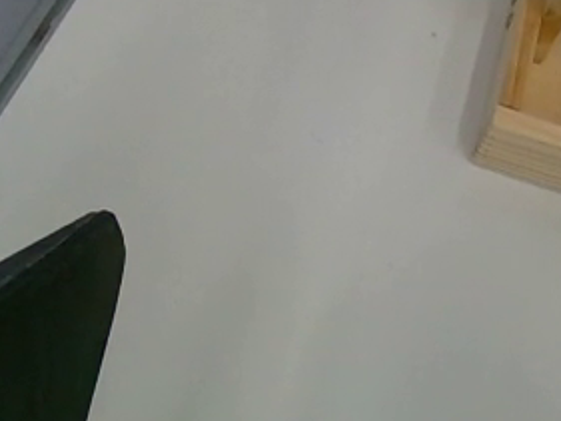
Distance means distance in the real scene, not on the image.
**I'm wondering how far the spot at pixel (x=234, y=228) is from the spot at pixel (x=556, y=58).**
26.9 centimetres.

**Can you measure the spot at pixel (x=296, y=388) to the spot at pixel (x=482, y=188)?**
17.6 centimetres.

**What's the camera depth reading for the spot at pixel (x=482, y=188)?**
50.3 centimetres.

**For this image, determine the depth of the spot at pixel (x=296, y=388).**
44.4 centimetres.

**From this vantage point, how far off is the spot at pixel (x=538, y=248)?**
48.6 centimetres.

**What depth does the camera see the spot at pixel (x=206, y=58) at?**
53.6 centimetres.

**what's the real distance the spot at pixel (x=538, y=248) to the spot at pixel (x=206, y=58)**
25.5 centimetres.

